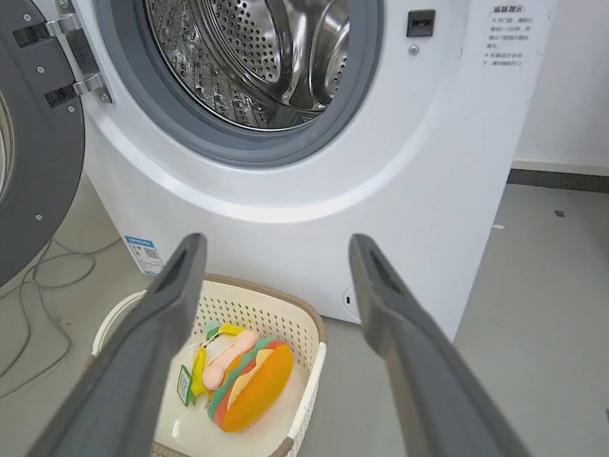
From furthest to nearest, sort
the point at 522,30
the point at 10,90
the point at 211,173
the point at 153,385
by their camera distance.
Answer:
the point at 211,173
the point at 10,90
the point at 522,30
the point at 153,385

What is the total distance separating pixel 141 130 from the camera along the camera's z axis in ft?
1.646

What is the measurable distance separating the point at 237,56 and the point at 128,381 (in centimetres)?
80.8

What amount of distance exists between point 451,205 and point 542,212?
1.836 feet

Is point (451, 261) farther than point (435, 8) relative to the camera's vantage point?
Yes

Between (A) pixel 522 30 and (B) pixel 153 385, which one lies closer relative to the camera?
(B) pixel 153 385

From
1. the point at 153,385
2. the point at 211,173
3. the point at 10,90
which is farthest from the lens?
the point at 211,173

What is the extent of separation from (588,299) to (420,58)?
1.889 ft

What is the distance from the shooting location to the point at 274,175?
481 mm

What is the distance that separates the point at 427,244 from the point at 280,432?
32.6cm

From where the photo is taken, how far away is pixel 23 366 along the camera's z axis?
63.7 cm

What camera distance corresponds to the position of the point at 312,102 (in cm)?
78.0

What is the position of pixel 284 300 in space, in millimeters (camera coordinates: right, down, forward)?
(-30, 103, 523)

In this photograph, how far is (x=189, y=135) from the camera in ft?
1.585

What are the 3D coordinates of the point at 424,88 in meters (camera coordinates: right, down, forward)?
(0.115, -0.135, 0.357)

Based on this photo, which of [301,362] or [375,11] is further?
[301,362]

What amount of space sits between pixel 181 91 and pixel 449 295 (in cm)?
47.7

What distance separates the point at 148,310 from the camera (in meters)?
0.078

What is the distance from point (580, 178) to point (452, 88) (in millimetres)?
719

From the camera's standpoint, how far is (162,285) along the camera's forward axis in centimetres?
8.6

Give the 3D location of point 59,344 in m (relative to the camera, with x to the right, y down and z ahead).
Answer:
(-0.485, 0.231, 0.670)

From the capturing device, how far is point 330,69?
2.371 feet

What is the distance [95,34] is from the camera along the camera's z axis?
0.425 meters
